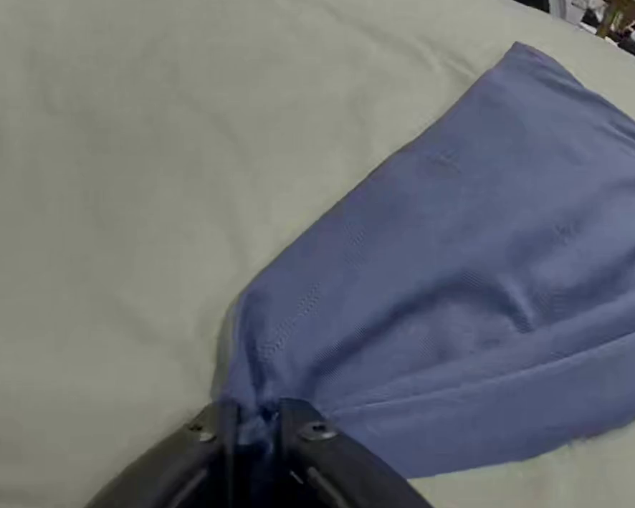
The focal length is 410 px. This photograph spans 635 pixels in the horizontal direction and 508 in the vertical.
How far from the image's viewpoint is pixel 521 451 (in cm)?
14.4

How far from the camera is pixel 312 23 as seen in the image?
29.2 centimetres

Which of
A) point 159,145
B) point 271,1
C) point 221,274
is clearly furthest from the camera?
point 271,1

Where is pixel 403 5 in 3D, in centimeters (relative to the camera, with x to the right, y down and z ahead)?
(11.1, -28.6, 41.6)

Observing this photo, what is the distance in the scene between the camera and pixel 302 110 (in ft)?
0.666

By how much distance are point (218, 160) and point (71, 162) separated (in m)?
0.064

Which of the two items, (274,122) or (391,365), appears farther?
(274,122)

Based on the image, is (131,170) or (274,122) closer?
(131,170)

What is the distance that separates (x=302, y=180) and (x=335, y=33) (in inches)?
7.19

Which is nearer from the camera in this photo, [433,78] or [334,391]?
[334,391]

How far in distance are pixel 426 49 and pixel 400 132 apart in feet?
0.489

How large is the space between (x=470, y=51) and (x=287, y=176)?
0.282 metres

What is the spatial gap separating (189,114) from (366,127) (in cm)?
9.1

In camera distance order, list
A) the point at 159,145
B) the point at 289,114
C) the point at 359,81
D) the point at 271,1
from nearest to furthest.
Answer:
1. the point at 159,145
2. the point at 289,114
3. the point at 359,81
4. the point at 271,1

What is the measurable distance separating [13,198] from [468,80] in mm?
305

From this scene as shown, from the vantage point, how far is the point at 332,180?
0.178m

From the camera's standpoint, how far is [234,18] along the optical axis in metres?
0.272

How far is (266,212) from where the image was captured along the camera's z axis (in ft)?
0.514

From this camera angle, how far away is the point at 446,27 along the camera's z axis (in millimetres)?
386

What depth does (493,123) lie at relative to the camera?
0.793 feet

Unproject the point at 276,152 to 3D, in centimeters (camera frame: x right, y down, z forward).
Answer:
(-1.8, -4.5, 17.8)

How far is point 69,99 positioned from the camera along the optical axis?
17.0 cm

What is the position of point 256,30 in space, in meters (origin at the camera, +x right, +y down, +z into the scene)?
(-0.039, -0.161, 0.262)
